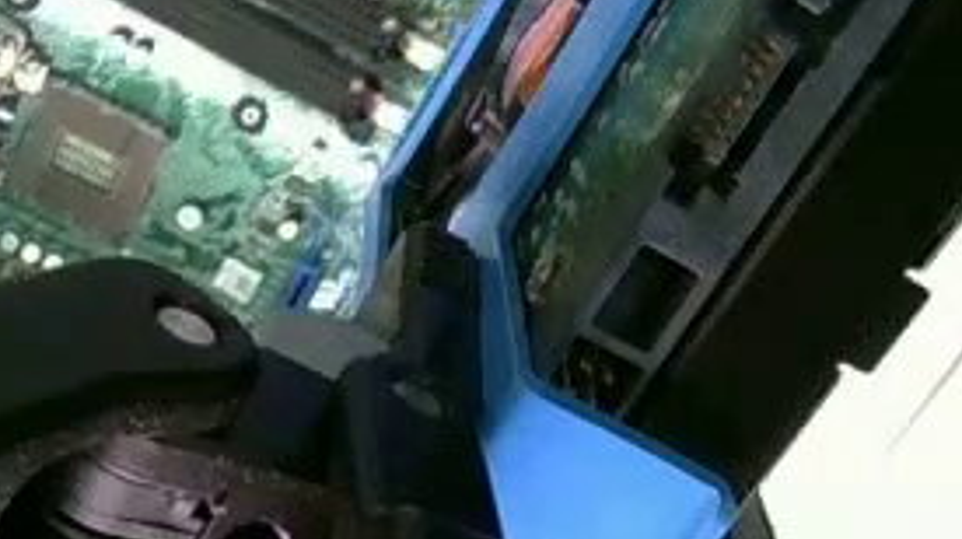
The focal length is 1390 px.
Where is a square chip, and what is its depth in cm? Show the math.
Pixel: (85, 166)
Opposite edges: (25, 130), (147, 191)
Span in the image = √((147 − 25)² + (191 − 130)²) = 136 px
Actual span ≈ 4.0 cm
Distance from the camera = focal length × actual span / span in the image = 1390 × 4.0 / 136 = 40.9 cm
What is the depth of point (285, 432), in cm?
11.5
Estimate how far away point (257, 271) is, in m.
0.448
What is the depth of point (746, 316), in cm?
13.1
